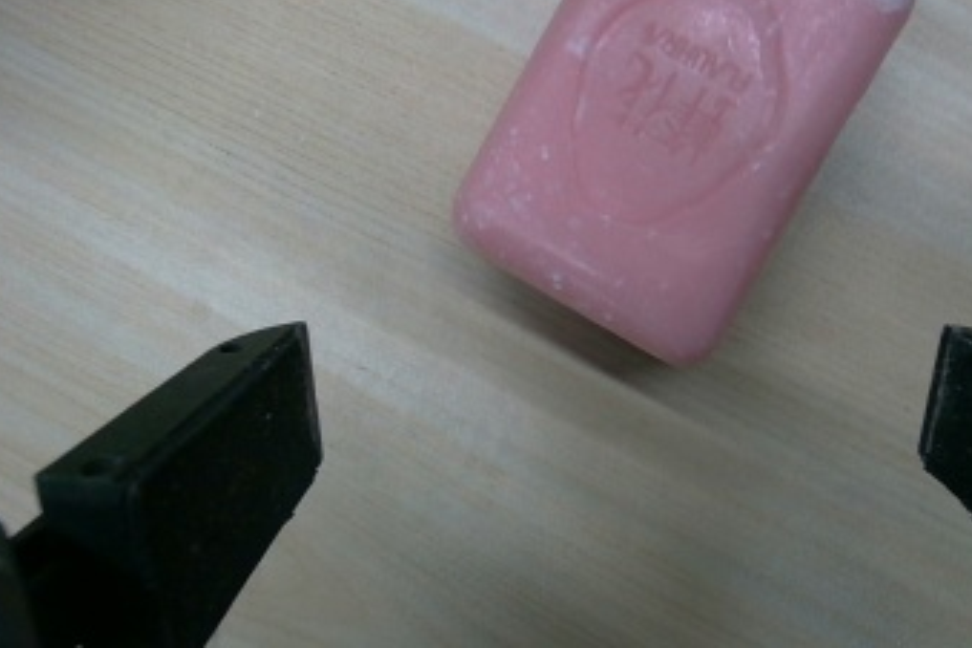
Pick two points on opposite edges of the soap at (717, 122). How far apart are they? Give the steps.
True span ≈ 5.3 cm
Opposite edges: (549, 24), (812, 177)
Span in the image = √((812 − 549)² + (177 − 24)²) = 304 px
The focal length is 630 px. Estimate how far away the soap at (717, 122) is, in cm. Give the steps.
Depth = focal length × true span ÷ span in the image = 630 × 5.3 ÷ 304 = 11.0 cm
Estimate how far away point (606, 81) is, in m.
0.107
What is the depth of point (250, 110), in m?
0.144
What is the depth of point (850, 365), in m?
0.131
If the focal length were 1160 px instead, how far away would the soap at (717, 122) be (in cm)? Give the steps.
Depth = focal length × true span ÷ span in the image = 1160 × 5.3 ÷ 304 = 20.2 cm
